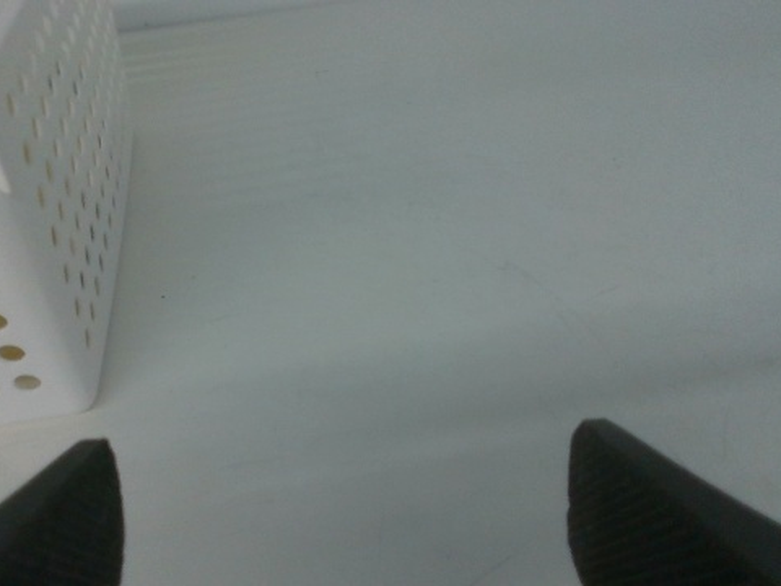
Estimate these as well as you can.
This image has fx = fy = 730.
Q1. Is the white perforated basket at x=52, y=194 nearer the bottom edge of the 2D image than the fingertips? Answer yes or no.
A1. No

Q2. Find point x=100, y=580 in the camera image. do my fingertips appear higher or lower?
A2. Higher

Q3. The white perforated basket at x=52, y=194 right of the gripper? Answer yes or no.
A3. No

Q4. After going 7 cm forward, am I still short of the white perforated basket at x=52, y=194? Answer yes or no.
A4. Yes

